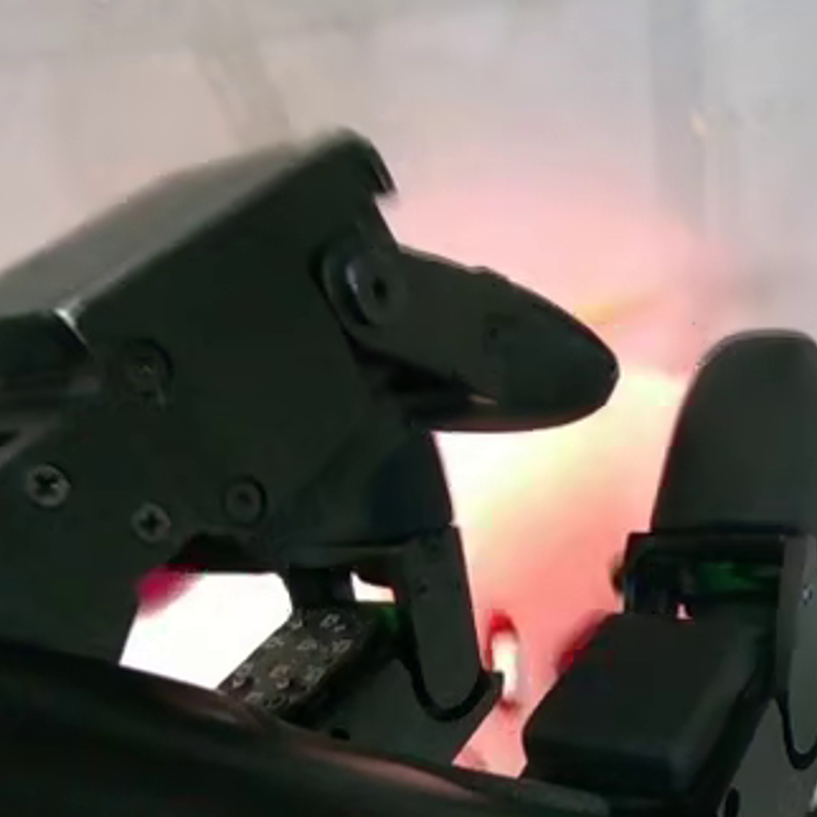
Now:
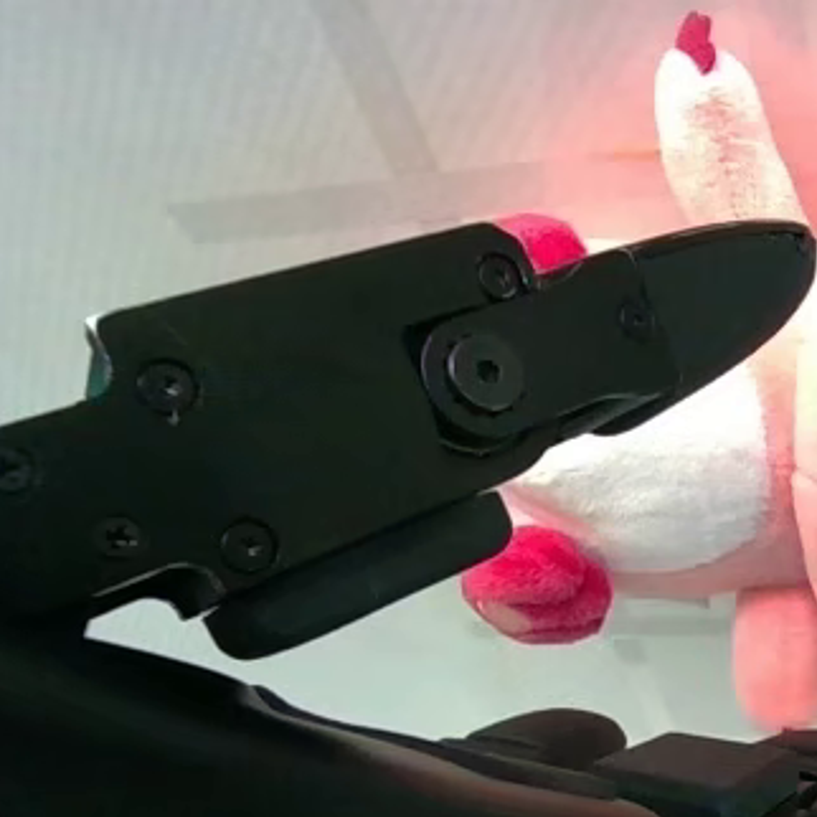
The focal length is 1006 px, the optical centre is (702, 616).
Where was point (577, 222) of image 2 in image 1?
hidden
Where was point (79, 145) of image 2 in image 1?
out of view
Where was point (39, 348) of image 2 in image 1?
out of view
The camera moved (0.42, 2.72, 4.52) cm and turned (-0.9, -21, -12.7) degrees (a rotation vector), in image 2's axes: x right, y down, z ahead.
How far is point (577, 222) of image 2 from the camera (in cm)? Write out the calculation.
Same point in image 1: hidden, so can't triangulate
Depth by eye ≈ 23.6 cm
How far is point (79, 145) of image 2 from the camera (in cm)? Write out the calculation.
Same point in image 1: out of view, so can't triangulate
Depth by eye ≈ 23.0 cm
